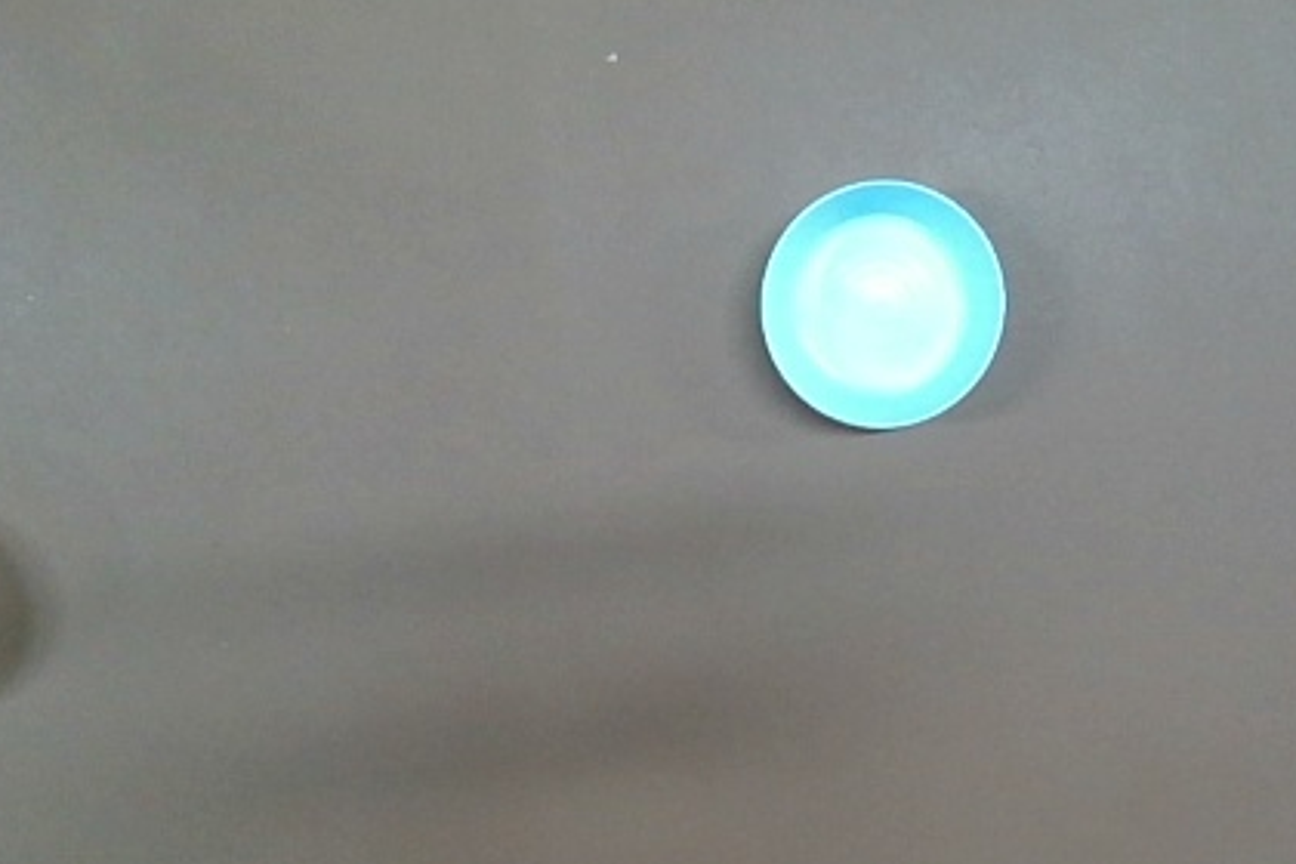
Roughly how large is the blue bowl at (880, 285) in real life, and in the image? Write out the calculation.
Real size: about 12.3 cm
Edges: (884, 180), (884, 427)
Size in pixels = 427 - 180 = 247 px
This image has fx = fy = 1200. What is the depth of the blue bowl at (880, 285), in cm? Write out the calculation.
Distance = focal length * real size / size in pixels = 1200 * 12.3 / 247 = 59.8 cm
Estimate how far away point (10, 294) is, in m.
0.64
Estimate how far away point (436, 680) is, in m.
0.67
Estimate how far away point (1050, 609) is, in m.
0.66
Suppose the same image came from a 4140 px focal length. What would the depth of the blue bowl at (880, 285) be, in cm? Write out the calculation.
Distance = focal length * real size / size in pixels = 4140 * 12.3 / 247 = 206.2 cm
